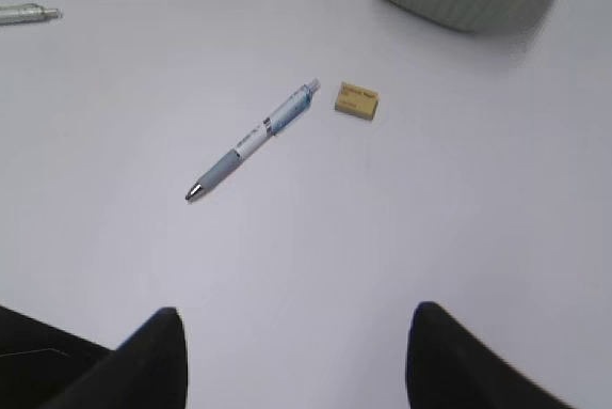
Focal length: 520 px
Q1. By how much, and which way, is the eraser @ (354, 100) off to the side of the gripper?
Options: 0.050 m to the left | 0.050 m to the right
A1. 0.050 m to the right

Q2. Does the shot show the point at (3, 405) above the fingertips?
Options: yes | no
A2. no

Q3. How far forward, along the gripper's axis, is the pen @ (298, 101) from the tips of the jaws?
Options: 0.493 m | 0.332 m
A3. 0.332 m

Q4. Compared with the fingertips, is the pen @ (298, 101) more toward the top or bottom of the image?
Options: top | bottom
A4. top

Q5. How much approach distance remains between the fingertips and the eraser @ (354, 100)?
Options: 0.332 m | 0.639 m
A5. 0.332 m

